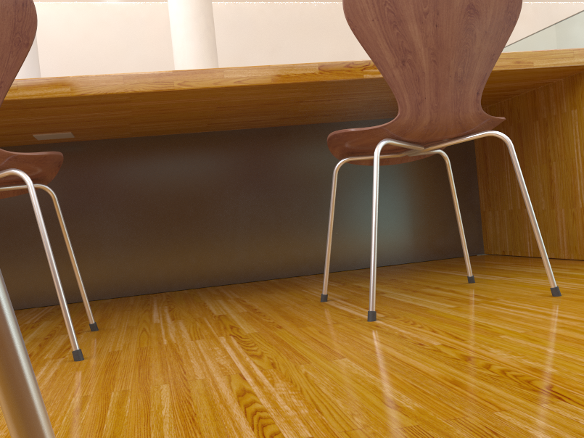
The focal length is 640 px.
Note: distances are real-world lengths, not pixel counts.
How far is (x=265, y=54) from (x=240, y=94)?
21.5ft

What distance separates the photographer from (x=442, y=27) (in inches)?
52.0

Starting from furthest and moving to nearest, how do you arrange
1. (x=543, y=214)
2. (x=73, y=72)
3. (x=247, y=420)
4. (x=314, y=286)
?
(x=73, y=72), (x=543, y=214), (x=314, y=286), (x=247, y=420)

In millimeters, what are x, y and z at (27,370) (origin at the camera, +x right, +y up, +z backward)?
(-81, -46, -194)

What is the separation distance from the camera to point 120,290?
2.24 meters

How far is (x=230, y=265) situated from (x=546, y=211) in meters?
1.09

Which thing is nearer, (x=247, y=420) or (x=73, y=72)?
(x=247, y=420)

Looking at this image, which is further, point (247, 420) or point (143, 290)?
point (143, 290)

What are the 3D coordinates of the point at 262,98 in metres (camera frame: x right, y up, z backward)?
(-0.08, 0.34, -1.80)

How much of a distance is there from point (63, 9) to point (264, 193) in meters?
6.25

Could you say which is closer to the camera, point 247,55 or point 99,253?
point 99,253

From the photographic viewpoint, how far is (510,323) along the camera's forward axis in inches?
44.1

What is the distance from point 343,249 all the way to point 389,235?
0.19 m

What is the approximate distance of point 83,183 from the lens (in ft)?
7.29

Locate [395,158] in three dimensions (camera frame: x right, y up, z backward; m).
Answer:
(0.26, 0.15, -1.65)

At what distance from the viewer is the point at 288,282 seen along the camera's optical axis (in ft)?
7.23

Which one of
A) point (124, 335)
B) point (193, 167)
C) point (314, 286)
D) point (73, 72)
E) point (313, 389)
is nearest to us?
point (313, 389)

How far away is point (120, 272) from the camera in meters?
2.24

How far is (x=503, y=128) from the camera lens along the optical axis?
7.68 ft

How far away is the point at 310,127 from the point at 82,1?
6.14 metres

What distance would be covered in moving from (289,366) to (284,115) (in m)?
1.32

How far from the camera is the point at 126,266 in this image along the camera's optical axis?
2.25 meters

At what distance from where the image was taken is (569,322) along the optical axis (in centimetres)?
108
